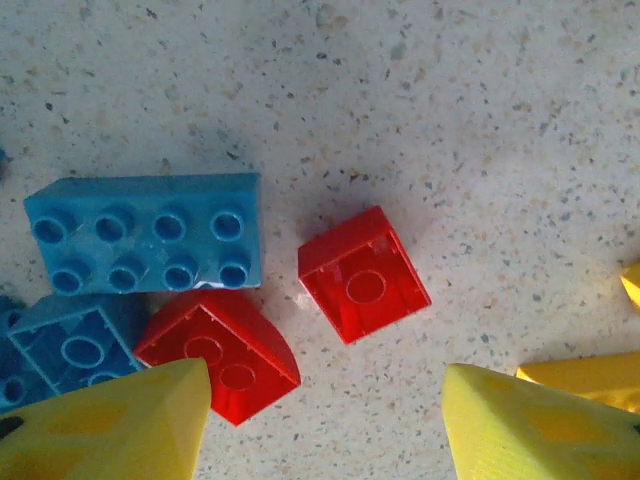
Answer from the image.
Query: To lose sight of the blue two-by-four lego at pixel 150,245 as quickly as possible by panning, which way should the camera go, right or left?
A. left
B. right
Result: B
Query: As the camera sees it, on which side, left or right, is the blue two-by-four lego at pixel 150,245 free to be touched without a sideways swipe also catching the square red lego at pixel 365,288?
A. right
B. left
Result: B
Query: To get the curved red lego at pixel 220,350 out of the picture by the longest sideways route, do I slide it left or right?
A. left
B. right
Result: B
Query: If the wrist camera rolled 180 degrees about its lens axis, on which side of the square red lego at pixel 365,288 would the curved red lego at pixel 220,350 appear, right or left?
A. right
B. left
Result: A
